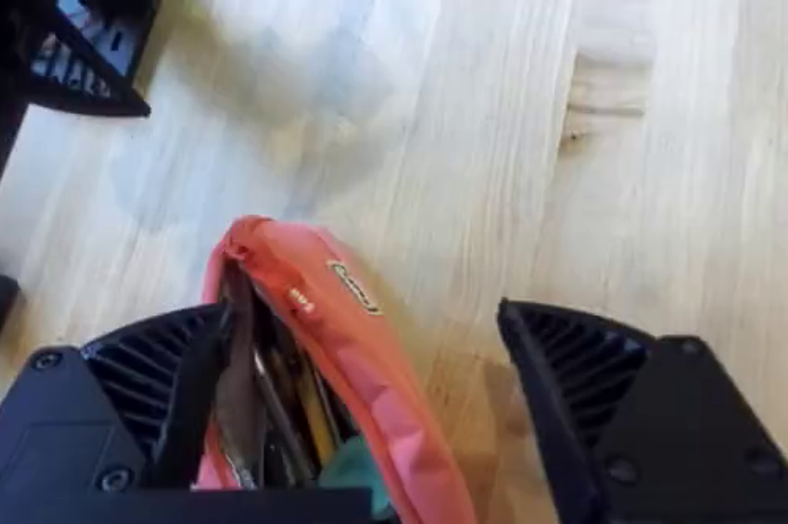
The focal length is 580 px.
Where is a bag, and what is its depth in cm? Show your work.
Pixel: (289, 258)
Edge pixels: (232, 224), (472, 511)
Span in the image = sqrt((472 - 232)^2 + (511 - 224)^2) = 374 px
Real span: about 16.9 cm
Depth = focal length * real span / span in the image = 580 * 16.9 / 374 = 26.2 cm
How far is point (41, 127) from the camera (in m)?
0.40
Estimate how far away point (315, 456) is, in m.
0.30
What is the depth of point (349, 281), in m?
0.30
